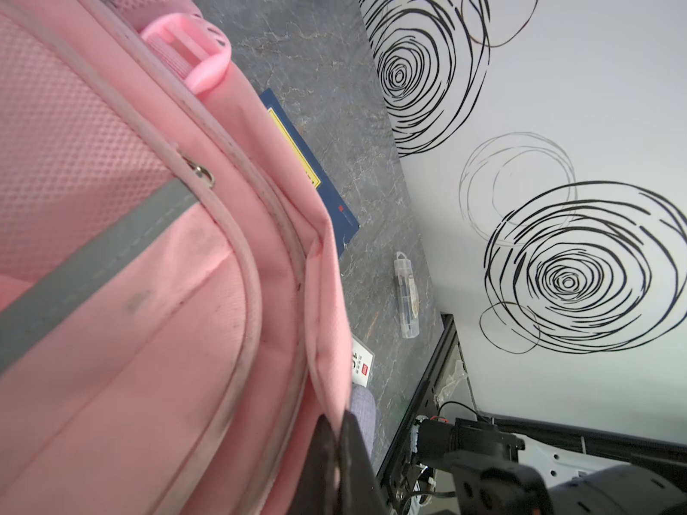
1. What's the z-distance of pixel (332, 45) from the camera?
44.6 cm
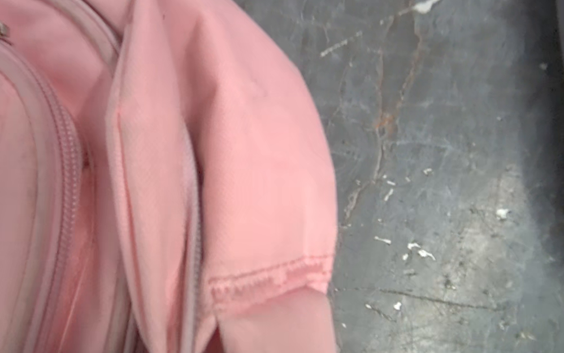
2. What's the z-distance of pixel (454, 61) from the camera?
22.0 cm
